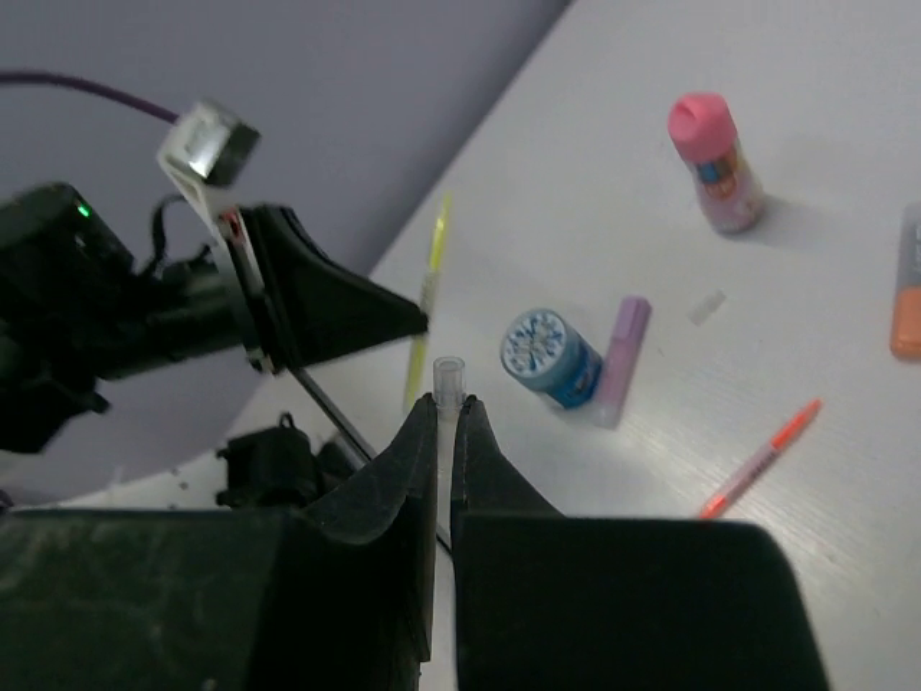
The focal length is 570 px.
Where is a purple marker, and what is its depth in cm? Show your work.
Position in the image: (635, 313)
Edge pixels: (601, 424), (638, 297)
Span in pixels = sqrt((638 - 601)^2 + (424 - 297)^2) = 132 px
Real span: about 11.4 cm
Distance from the camera = focal length * real span / span in pixels = 570 * 11.4 / 132 = 49.2 cm
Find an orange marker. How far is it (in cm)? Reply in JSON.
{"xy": [743, 478], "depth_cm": 38.2}
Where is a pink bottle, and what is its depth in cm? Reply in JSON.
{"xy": [701, 128], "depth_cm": 38.8}
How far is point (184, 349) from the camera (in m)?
0.341
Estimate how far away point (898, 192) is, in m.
0.414
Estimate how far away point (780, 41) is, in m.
0.542
